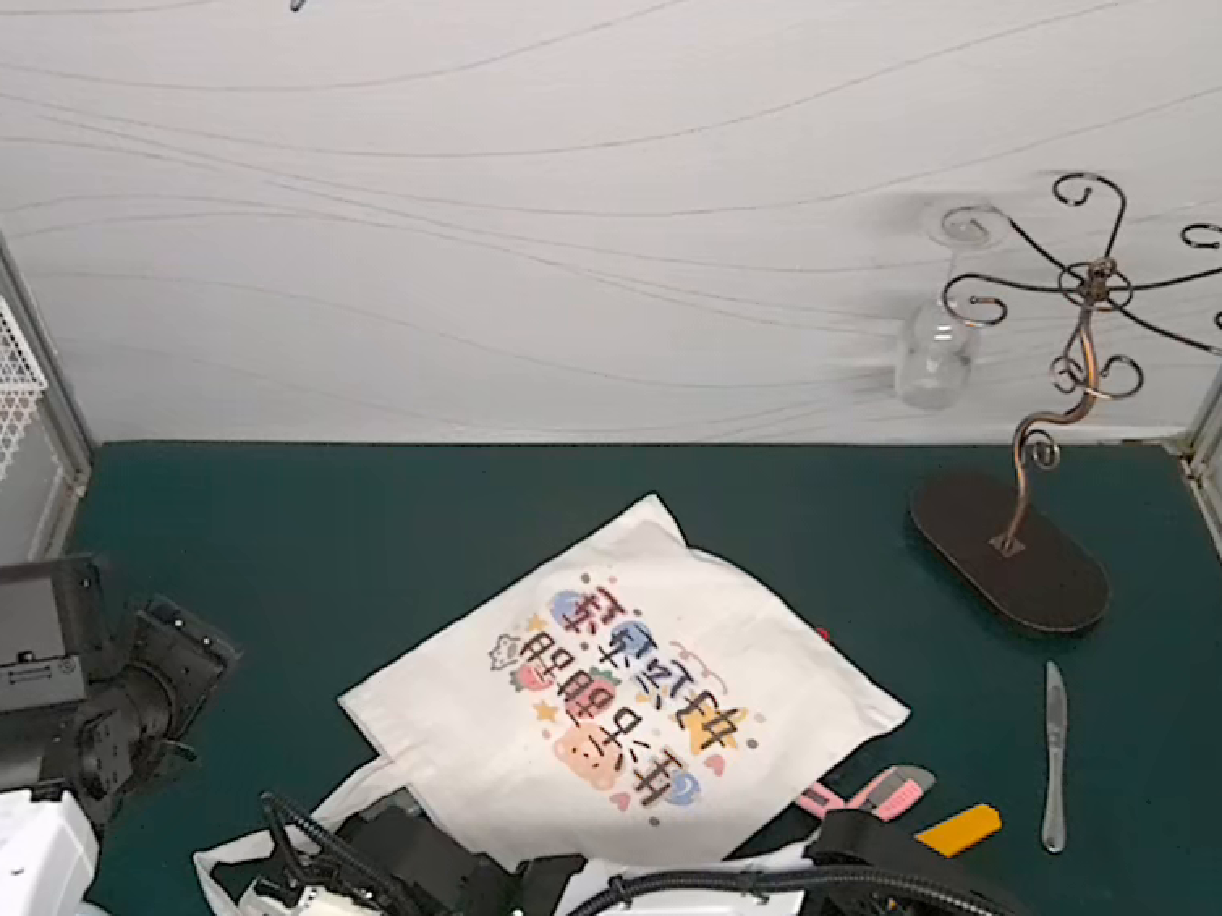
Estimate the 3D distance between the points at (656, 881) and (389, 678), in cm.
47.2
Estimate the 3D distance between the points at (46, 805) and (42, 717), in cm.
5.4
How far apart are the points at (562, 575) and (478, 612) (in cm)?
8.7
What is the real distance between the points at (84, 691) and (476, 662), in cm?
48.0
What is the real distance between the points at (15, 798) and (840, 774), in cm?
65.0
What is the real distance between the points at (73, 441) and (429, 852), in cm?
73.9
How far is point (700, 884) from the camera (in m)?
0.625
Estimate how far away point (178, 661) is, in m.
0.724
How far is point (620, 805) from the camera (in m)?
0.969
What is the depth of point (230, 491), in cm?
121.2
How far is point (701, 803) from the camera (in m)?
0.969
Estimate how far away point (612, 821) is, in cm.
96.5
